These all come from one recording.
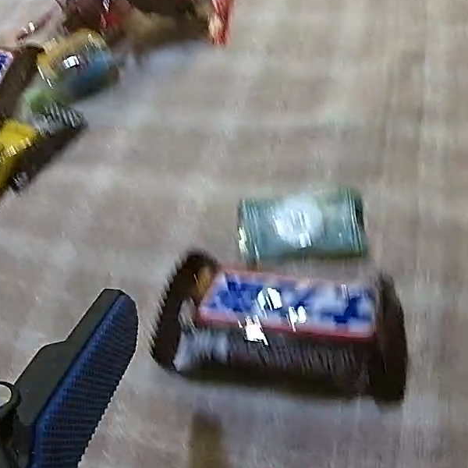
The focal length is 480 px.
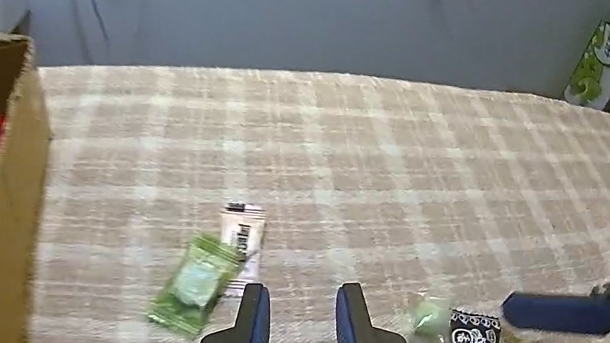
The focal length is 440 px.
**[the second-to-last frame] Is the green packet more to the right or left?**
right

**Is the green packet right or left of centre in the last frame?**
left

